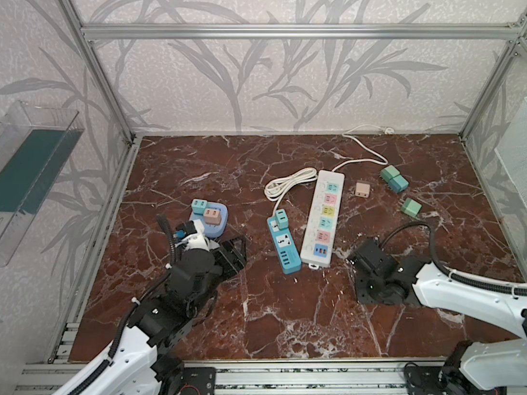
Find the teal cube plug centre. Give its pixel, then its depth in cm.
(199, 206), 97.2 cm
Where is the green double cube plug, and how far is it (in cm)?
(395, 179), 109.0 cm
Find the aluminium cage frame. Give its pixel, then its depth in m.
(86, 32), 0.964 m
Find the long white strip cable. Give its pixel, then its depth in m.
(344, 135), 1.231 m
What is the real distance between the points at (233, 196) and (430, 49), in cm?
73.7
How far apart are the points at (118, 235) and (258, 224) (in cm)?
39.6
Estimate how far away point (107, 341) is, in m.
0.83
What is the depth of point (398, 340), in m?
0.82
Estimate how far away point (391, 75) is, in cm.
112.0
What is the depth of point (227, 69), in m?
1.09
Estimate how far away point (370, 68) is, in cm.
110.1
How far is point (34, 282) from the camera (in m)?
0.82
